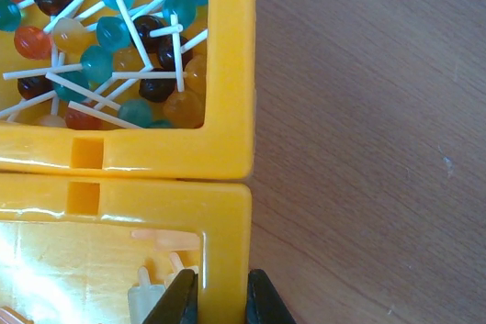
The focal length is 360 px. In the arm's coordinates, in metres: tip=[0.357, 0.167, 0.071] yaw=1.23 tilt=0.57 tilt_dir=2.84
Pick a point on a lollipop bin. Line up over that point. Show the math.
Lollipop bin: pixel (229, 53)
Going straight down, the gripper lands at: (224, 290)
Gap right in the image ≈ 0.002 m
Gap up in the image ≈ 0.058 m
Image right, in the arm's axes = (cos(yaw), sin(yaw)) = (cos(1.23), sin(1.23)) = (0.334, 0.942)
Image up, in the arm's axes = (-sin(yaw), cos(yaw)) = (-0.942, 0.334)
Move = gap right × image right + gap up × image up = 0.002 × (0.334, 0.942) + 0.058 × (-0.942, 0.334) = (-0.054, 0.021) m
Target = tip + move = (0.357, 0.167) + (-0.054, 0.021) = (0.303, 0.188) m
Distance to move = √((-0.054)² + 0.021²) = 0.058 m
Lined up to begin with (within 0.02 m)? 0.058 ≥ 0.02, so no
